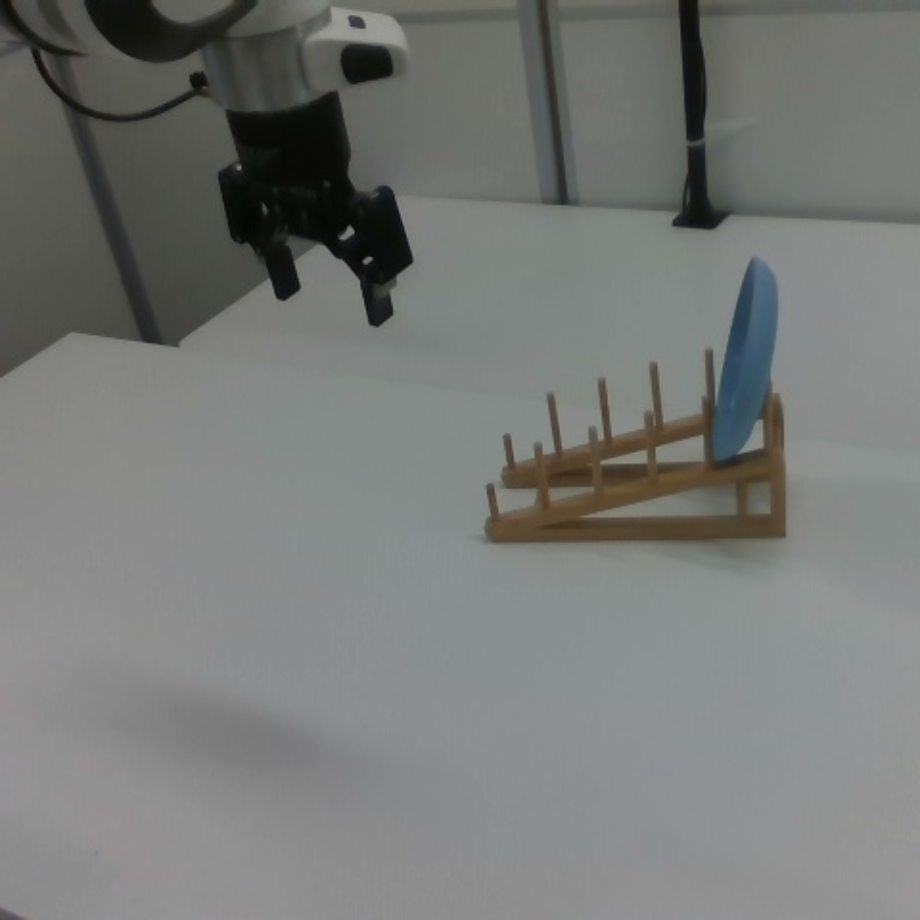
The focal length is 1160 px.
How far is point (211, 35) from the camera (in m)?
0.665
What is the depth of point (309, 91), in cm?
73.4
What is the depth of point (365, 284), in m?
0.820
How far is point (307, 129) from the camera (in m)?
0.752
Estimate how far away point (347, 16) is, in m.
0.754
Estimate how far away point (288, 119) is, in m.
0.749
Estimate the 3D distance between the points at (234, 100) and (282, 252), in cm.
15.7
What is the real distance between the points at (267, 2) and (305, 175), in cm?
11.2
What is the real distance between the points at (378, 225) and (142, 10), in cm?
21.0
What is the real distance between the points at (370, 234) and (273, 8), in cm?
15.4
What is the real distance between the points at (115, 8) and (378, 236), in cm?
22.4
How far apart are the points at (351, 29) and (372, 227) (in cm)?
12.4
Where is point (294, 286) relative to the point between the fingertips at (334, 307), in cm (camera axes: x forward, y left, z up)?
2.0, 3.4, 1.9
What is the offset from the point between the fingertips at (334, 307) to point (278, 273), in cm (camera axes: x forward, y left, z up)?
0.2, 4.2, 2.6
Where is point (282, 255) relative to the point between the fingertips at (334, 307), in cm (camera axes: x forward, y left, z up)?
0.1, 3.9, 3.9
